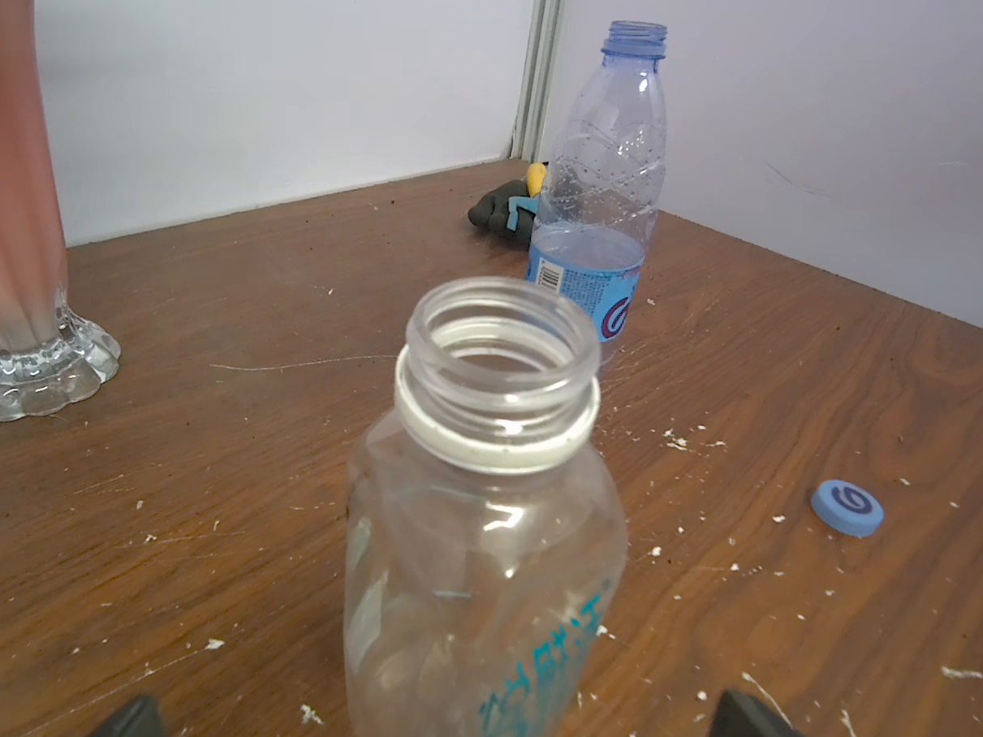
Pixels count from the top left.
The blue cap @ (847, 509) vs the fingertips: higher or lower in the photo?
higher
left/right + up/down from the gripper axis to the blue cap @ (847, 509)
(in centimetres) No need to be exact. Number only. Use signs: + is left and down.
(-23, 10)
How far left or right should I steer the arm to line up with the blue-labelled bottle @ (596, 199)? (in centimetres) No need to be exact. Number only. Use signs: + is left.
-9
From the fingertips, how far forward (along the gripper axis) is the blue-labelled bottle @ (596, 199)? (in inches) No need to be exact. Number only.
10
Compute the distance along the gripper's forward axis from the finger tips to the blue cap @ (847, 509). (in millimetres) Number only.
177
